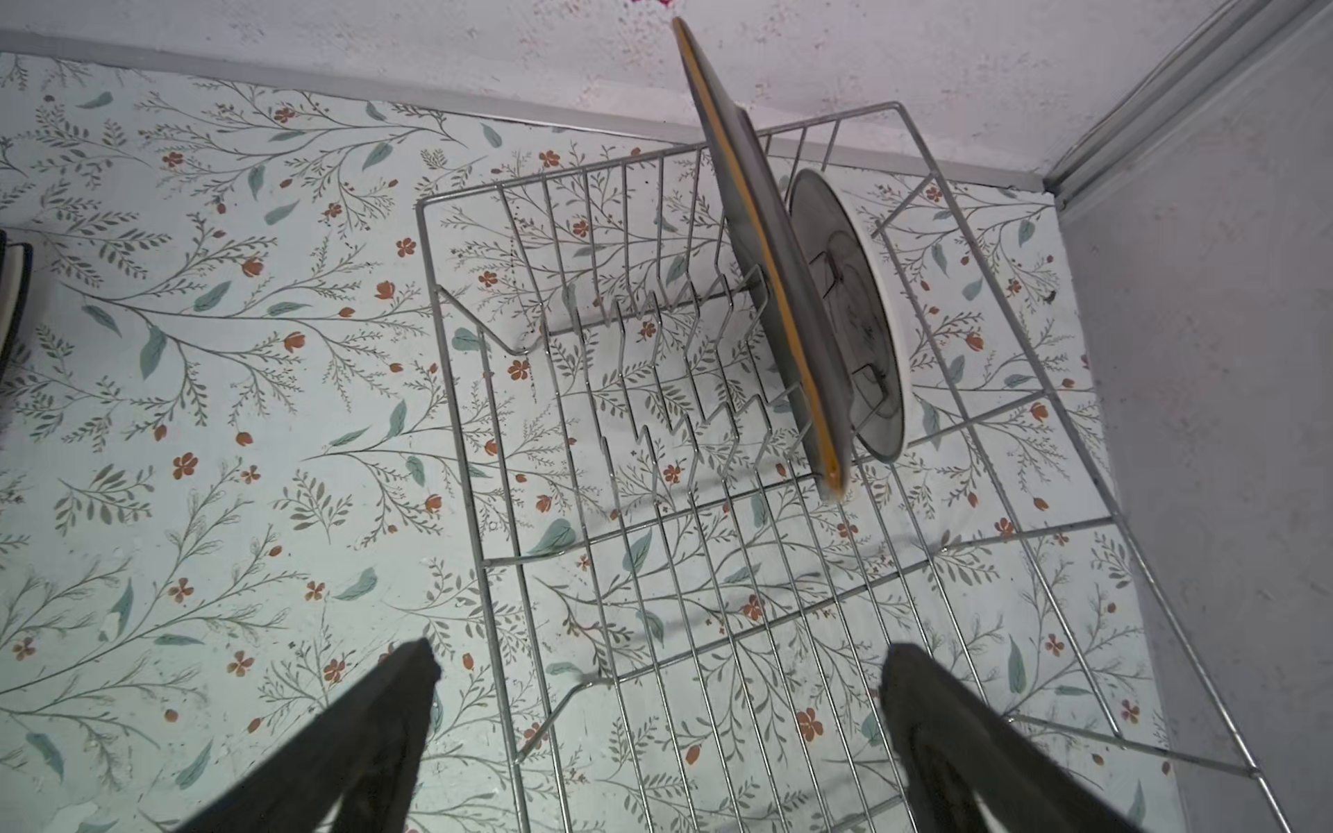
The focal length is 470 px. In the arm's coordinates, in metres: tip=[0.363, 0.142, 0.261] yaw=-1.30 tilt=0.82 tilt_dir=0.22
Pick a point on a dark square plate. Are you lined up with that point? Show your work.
Dark square plate: pixel (779, 289)
Going straight down, the gripper lands at: (639, 613)
Gap right in the image ~ 0.043 m
Gap up in the image ~ 0.104 m
Image right, in the arm's axes = (cos(yaw), sin(yaw)) = (cos(-1.30), sin(-1.30)) = (0.267, -0.964)
Image up, in the arm's axes = (-sin(yaw), cos(yaw)) = (0.964, 0.267)
Move = gap right * image right + gap up * image up = 0.043 * (0.267, -0.964) + 0.104 * (0.964, 0.267) = (0.112, -0.014) m
Goal = tip + move = (0.363, 0.142) + (0.112, -0.014) = (0.475, 0.128) m
Distance to move = sqrt(0.112**2 + (-0.014)**2) = 0.113 m
Lined up (within 0.02 m)? 0.113 >= 0.02, so no
